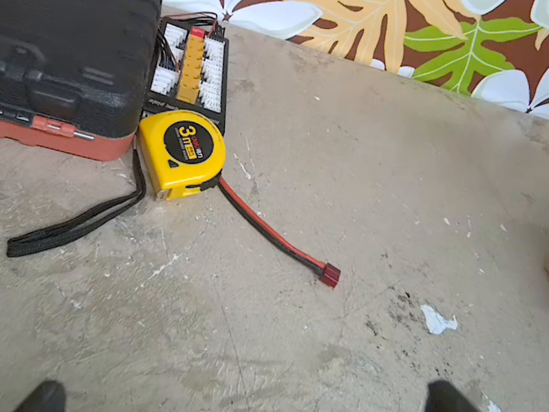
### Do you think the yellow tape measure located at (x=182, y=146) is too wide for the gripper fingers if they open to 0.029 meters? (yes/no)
Yes

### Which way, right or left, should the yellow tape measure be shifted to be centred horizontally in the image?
Right

